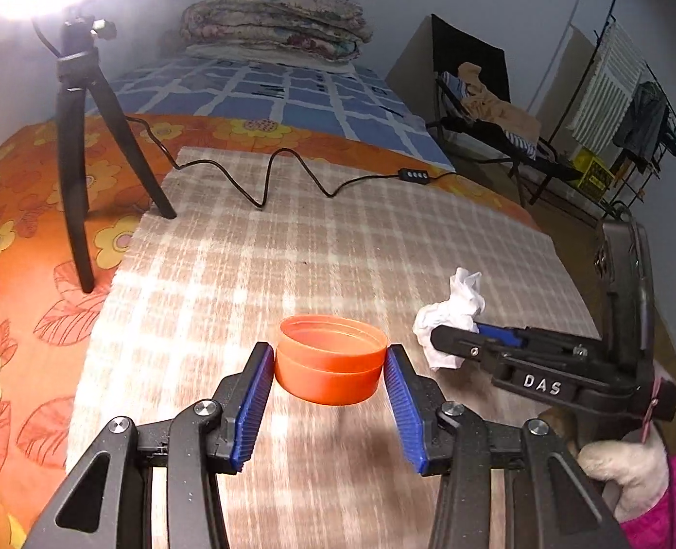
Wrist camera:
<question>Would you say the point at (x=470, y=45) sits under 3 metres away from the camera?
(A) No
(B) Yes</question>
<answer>B</answer>
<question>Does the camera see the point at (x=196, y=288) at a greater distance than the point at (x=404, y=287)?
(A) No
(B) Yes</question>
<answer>A</answer>
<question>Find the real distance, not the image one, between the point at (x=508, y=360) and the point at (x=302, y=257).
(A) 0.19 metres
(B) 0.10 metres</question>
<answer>A</answer>
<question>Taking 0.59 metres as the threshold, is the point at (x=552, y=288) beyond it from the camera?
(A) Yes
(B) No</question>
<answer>B</answer>
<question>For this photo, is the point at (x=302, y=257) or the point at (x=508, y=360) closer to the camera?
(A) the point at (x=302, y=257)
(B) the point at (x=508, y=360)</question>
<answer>B</answer>
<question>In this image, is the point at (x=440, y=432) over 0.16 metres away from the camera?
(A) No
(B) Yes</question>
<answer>A</answer>
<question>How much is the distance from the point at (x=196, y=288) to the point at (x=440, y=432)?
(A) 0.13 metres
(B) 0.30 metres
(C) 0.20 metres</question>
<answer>C</answer>
